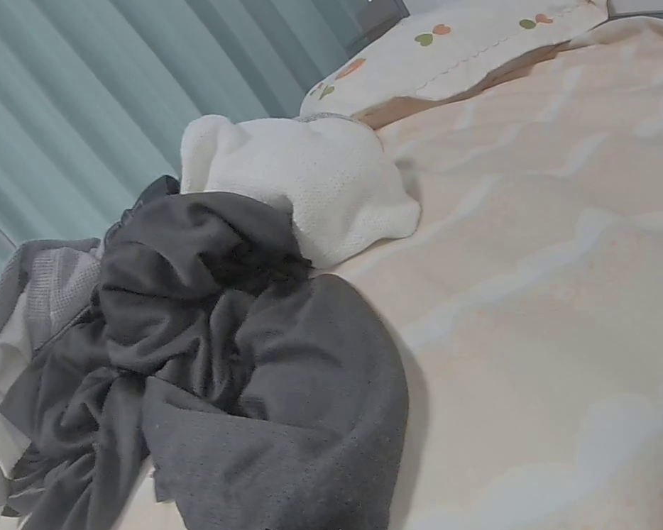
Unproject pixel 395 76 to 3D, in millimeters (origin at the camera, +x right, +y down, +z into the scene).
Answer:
(76, -226, 429)

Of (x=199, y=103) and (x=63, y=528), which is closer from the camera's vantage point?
(x=63, y=528)

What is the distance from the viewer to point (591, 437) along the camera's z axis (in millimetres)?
77

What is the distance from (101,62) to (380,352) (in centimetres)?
155.5

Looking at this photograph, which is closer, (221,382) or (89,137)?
(221,382)

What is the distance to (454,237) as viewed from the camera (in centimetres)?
19.4

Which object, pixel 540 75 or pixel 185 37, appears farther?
pixel 185 37

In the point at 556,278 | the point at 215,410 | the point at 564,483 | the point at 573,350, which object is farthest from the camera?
the point at 215,410

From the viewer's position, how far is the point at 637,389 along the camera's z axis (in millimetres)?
79

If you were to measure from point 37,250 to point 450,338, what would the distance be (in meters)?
0.326

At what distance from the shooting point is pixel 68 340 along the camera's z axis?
23.0cm

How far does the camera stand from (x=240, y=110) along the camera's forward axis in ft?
4.343

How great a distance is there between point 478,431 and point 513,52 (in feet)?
1.509

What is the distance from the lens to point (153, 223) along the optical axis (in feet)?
0.661

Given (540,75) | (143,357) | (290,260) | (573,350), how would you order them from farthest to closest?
(540,75), (290,260), (143,357), (573,350)

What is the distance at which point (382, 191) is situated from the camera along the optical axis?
234 millimetres

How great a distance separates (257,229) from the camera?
212 millimetres

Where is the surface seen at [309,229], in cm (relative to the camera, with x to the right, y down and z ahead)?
(-1.3, -2.1, 22.5)

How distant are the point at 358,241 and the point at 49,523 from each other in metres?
0.256

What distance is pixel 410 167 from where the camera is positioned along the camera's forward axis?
0.306m

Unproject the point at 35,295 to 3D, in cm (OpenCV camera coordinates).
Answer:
(-23.8, 1.3, 24.6)

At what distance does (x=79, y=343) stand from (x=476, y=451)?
0.262 m

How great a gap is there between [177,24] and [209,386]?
1.443m
